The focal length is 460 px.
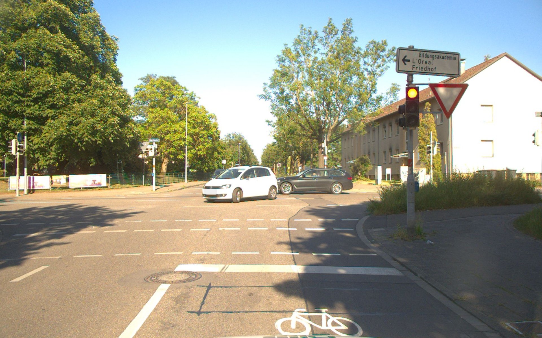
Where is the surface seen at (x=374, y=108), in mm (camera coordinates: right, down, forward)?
(9046, -5040, 41629)

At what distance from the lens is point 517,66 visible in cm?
3761

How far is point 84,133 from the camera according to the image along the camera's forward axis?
28.4 meters

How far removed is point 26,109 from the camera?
28953 mm

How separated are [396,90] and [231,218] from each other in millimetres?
27828

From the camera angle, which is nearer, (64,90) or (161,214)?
(161,214)

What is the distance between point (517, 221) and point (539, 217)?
2.70 feet

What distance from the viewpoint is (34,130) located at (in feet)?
98.1

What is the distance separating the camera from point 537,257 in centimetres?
724

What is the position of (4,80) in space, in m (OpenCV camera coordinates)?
(-16.56, -5.03, 27.87)

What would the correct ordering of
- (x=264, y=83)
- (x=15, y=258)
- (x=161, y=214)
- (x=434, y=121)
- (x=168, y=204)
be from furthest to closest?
1. (x=264, y=83)
2. (x=434, y=121)
3. (x=168, y=204)
4. (x=161, y=214)
5. (x=15, y=258)

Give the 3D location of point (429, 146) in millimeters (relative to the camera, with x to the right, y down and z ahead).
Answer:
(10063, -1230, 29694)

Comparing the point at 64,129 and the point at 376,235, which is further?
the point at 64,129

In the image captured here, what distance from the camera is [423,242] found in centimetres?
899

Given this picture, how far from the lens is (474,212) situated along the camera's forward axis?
12.1m

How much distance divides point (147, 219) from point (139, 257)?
6.09m

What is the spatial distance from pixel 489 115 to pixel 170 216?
31.7 m

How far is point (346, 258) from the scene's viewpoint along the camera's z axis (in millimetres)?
7753

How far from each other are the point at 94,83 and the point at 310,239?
24.9m

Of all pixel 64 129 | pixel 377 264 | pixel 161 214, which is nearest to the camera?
pixel 377 264

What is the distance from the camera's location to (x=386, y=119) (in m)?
52.2

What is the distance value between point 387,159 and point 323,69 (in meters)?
22.0

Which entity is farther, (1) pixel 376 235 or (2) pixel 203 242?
(1) pixel 376 235
